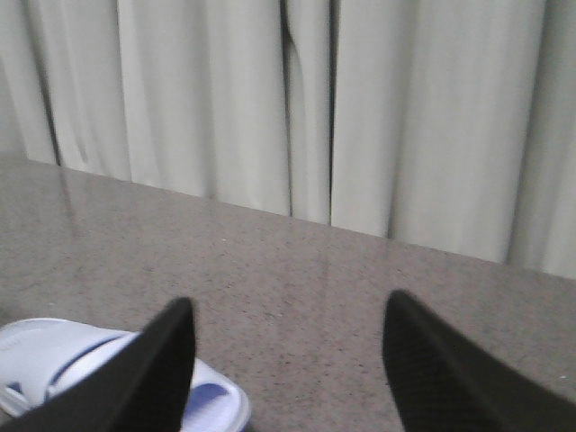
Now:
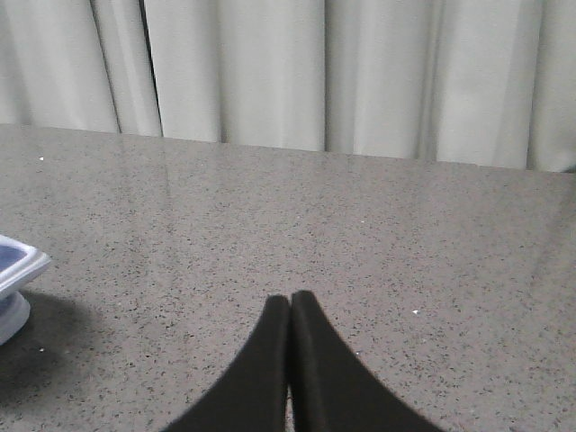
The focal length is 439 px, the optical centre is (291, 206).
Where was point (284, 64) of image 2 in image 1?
[473, 170]
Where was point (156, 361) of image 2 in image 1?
out of view
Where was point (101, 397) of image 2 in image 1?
out of view
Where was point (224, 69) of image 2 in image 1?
[402, 167]
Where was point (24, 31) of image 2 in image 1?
[223, 120]
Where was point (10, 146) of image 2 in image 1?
[199, 222]
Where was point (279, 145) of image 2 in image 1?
[454, 250]
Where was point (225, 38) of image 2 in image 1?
[408, 138]
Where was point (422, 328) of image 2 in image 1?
out of view
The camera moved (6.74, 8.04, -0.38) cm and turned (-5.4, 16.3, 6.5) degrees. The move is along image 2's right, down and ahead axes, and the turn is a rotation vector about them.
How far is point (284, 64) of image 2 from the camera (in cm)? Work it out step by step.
Same point in image 1: (473, 170)
Lens distortion: small
Corrected for the turn = (473, 170) rotated by (5.4, -16.3, -6.5) degrees = (333, 119)
Parallax in y = 119 − 64 = 55 px
Pixels from centre = 119 − 206 = -87 px
Depth = (focal length × move down − pixels from centre × move ahead) / parallax = (439 × 8.04 − (-87) × (-0.38)) / 55 = (3529.56 − 33.06) / 55 = 3496.5 / 55 = 63.6 cm
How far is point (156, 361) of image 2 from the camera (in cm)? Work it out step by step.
Same point in image 1: out of view, so can't triangulate
Estimated depth ≈ 32.0 cm
